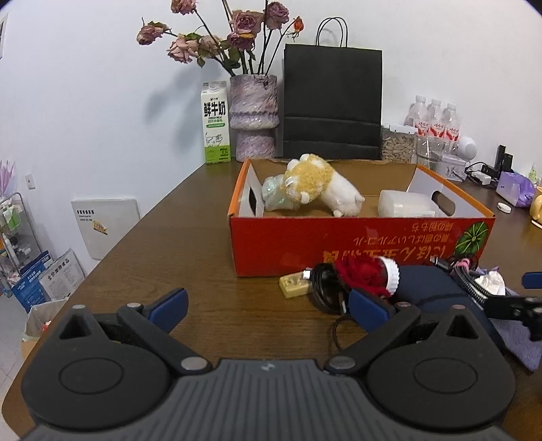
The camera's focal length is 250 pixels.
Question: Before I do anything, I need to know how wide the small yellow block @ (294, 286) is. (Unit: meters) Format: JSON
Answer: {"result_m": 0.029}

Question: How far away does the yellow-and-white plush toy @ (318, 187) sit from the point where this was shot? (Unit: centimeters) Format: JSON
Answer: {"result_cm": 34.6}

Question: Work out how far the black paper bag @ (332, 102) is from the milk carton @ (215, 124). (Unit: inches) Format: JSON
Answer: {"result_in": 12.5}

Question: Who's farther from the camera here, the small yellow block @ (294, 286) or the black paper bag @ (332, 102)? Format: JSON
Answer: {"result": "black paper bag"}

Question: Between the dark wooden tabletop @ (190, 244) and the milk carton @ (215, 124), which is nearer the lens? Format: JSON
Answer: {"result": "dark wooden tabletop"}

